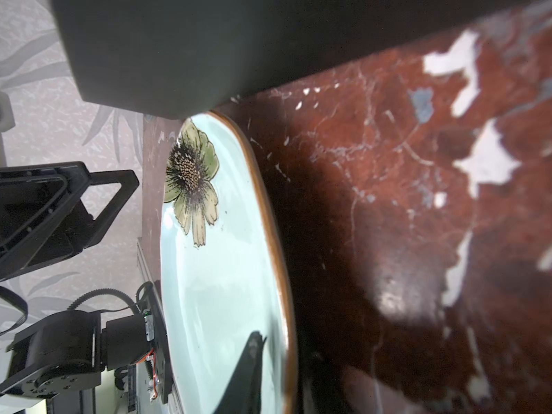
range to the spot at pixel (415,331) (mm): 62
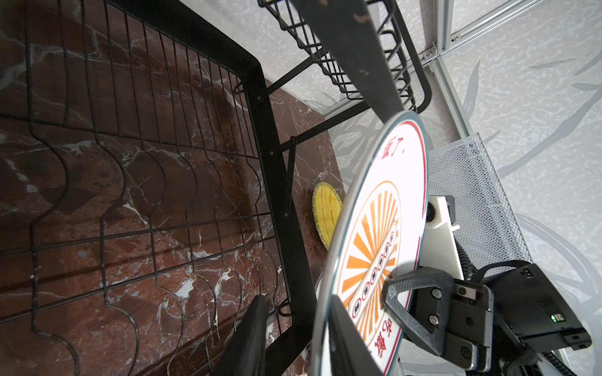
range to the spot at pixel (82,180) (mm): 188
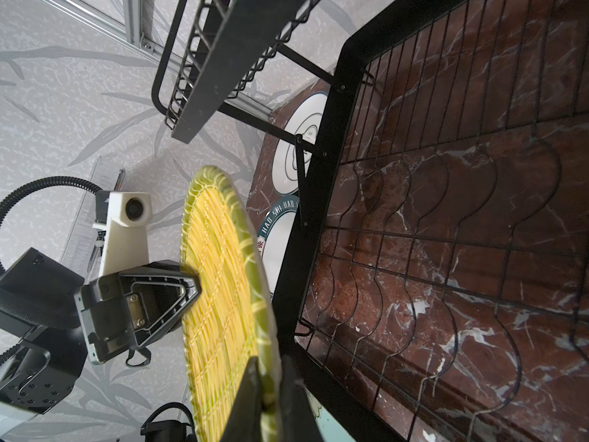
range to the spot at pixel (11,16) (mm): 497
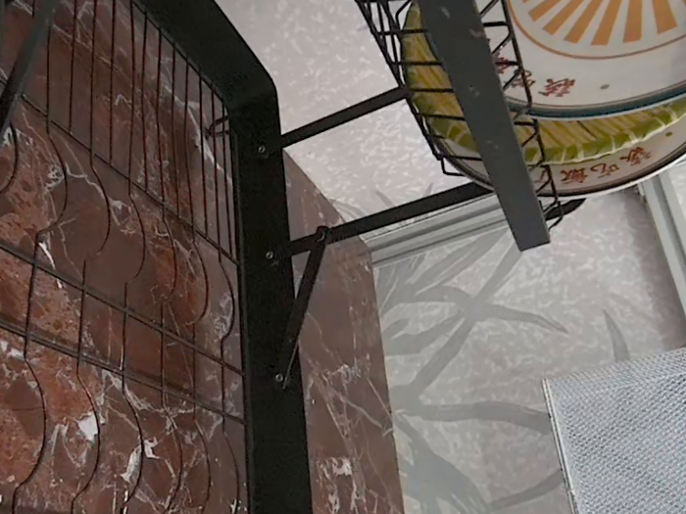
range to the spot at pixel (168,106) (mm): 546
